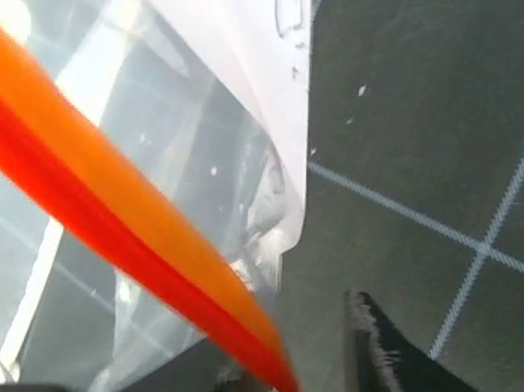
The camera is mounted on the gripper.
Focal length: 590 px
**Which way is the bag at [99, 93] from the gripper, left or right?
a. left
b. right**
a

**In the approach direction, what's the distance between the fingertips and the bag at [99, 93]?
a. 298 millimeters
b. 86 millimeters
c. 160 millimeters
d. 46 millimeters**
c

